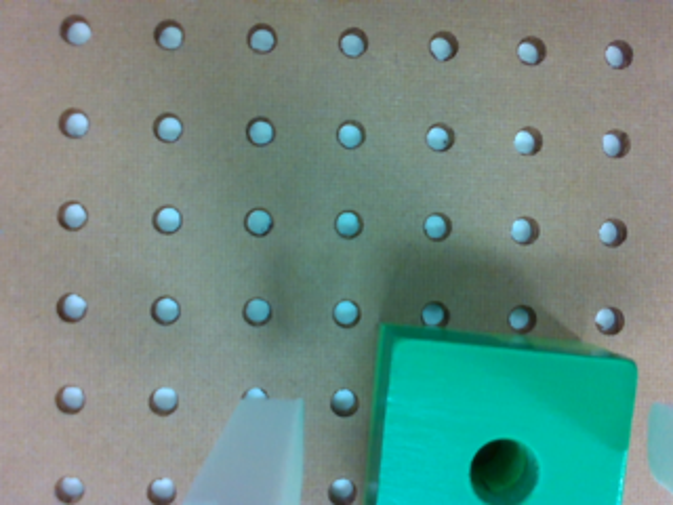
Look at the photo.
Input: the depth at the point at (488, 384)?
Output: 154 millimetres.
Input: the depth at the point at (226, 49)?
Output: 179 millimetres.
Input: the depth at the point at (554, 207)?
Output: 185 millimetres.
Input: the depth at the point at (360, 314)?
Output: 183 millimetres.
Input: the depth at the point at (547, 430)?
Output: 155 millimetres.
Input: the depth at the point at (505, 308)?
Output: 185 millimetres.
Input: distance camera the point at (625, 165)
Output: 186 millimetres.
